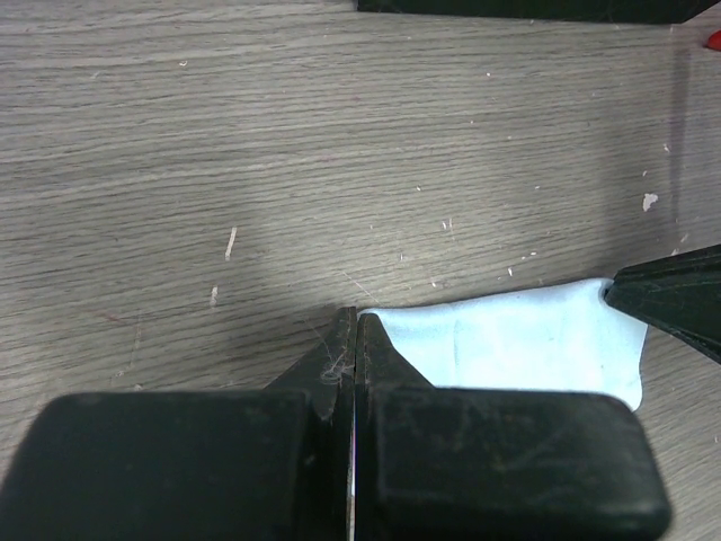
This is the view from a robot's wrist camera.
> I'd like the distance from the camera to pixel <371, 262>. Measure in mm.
156 mm
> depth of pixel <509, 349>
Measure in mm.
173 mm
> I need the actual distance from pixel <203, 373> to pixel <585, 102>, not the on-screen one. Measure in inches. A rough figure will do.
7 in
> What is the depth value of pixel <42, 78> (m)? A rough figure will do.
0.12 m
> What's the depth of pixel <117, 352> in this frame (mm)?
131 mm
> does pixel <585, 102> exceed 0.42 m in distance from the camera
no
